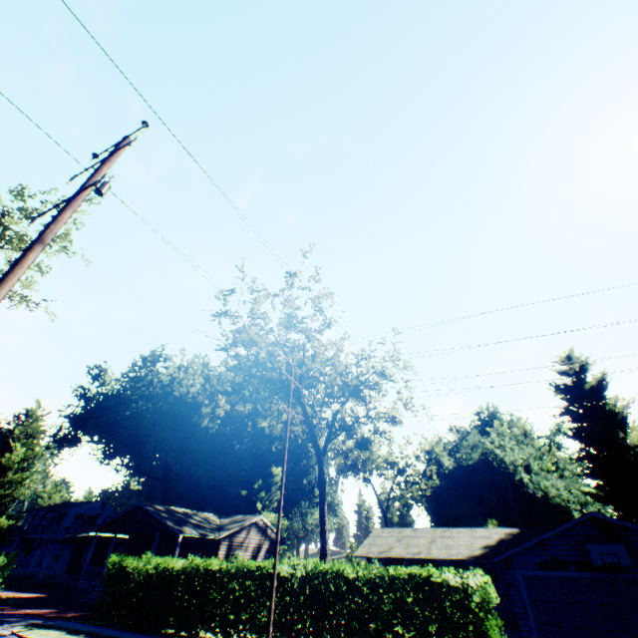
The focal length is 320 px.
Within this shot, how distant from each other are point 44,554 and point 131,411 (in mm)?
23075

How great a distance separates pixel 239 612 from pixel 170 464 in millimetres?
47603

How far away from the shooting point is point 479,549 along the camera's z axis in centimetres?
2317

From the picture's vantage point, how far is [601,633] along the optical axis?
51.3 feet

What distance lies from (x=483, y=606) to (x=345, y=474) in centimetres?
3528

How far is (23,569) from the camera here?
4403 cm

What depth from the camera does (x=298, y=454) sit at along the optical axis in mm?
62719

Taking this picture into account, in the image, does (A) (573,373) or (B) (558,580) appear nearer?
(B) (558,580)

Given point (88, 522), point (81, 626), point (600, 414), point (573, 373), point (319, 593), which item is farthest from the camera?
point (88, 522)

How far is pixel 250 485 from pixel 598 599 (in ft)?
154

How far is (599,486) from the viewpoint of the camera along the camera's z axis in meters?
31.4

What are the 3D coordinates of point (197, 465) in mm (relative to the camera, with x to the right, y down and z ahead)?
(-20052, 24178, 52812)

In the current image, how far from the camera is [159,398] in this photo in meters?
54.6

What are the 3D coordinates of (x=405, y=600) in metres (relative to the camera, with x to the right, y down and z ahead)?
(3.51, 11.47, 12.99)

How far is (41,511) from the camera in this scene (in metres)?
50.6

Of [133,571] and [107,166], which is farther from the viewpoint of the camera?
[133,571]

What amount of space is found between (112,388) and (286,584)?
63601 millimetres

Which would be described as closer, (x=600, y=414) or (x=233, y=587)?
(x=233, y=587)

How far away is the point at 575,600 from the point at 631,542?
4231 millimetres

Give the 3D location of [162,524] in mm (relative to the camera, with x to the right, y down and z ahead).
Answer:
(-12853, 16960, 26281)

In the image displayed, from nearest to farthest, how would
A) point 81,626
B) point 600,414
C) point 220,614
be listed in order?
point 220,614 < point 81,626 < point 600,414

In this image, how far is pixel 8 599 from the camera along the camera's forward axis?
79.0ft

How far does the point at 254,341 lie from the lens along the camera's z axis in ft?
111
